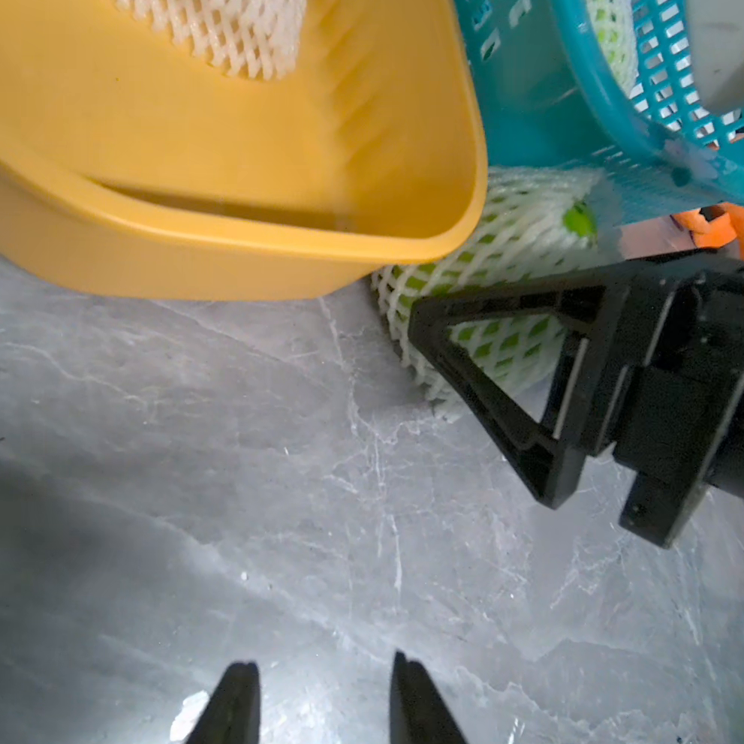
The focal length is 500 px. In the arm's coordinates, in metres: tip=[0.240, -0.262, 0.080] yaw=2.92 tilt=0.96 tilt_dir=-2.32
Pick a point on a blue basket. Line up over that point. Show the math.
Blue basket: pixel (680, 157)
Where the gripper would land: (334, 687)
Error right in the picture: about 0.116 m
Error up in the picture: about 0.147 m
Picture right, in the arm's axes = (cos(yaw), sin(yaw)) = (cos(2.92), sin(2.92)) = (-0.976, 0.220)
Picture up, in the arm's axes = (-sin(yaw), cos(yaw)) = (-0.220, -0.976)
Move = error right * picture right + error up * picture up = 0.116 * (-0.976, 0.220) + 0.147 * (-0.220, -0.976) = (-0.146, -0.118) m
Goal = tip + move = (0.240, -0.262) + (-0.146, -0.118) = (0.094, -0.380) m
Length of the move = sqrt((-0.146)^2 + (-0.118)^2) = 0.188 m
Lined up to begin with (within 0.02 m)? 0.188 >= 0.02, so no
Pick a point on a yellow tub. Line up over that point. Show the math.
Yellow tub: pixel (149, 176)
Where the gripper would land: (334, 687)
Error right in the picture: about -0.032 m
Error up in the picture: about 0.137 m
Picture right, in the arm's axes = (cos(yaw), sin(yaw)) = (cos(2.92), sin(2.92)) = (-0.976, 0.220)
Picture up, in the arm's axes = (-sin(yaw), cos(yaw)) = (-0.220, -0.976)
Move = error right * picture right + error up * picture up = -0.032 * (-0.976, 0.220) + 0.137 * (-0.220, -0.976) = (0.001, -0.141) m
Goal = tip + move = (0.240, -0.262) + (0.001, -0.141) = (0.241, -0.403) m
Length of the move = sqrt(0.001^2 + (-0.141)^2) = 0.141 m
Lined up to begin with (within 0.02 m)? 0.141 >= 0.02, so no
